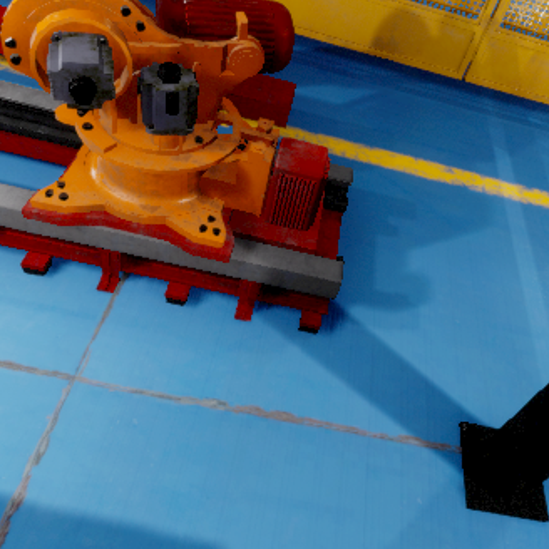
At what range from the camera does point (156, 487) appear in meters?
2.19

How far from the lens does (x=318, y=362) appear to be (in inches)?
102

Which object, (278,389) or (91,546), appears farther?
(278,389)

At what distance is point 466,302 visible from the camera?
296 cm

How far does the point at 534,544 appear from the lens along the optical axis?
222 centimetres

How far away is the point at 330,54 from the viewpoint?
4.45m

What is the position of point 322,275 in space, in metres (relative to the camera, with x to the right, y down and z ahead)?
(0.23, -0.01, 2.43)

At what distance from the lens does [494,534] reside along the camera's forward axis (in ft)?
7.29

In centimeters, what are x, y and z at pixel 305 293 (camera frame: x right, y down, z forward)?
(17, 8, 270)

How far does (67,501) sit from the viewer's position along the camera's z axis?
2126 millimetres

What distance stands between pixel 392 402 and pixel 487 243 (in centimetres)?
137

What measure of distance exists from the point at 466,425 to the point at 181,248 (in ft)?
5.00

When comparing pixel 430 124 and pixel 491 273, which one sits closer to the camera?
pixel 491 273

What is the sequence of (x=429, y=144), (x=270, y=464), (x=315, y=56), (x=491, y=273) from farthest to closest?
(x=315, y=56) → (x=429, y=144) → (x=491, y=273) → (x=270, y=464)

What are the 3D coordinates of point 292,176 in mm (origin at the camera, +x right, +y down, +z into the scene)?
(85, -433, 2305)

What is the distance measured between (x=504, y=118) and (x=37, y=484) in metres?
4.12

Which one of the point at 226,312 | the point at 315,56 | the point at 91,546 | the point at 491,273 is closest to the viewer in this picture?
the point at 91,546

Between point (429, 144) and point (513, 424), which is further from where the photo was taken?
point (429, 144)

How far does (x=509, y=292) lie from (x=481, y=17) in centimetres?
255

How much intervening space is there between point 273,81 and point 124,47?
3.85 ft

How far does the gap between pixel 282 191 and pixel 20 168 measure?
1577 mm

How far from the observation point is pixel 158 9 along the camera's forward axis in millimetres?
2153

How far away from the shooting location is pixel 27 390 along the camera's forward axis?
2.35 m
